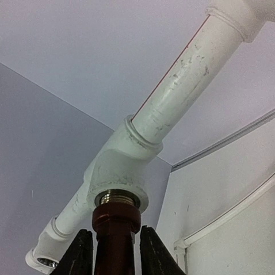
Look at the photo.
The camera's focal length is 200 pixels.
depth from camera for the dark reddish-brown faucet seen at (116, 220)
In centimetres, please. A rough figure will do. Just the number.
9
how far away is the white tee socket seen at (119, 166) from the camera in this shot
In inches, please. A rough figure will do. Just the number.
5
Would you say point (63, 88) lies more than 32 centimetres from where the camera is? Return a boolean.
true
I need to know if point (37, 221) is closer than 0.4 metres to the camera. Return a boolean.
false
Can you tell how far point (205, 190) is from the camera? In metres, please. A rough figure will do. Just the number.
0.60
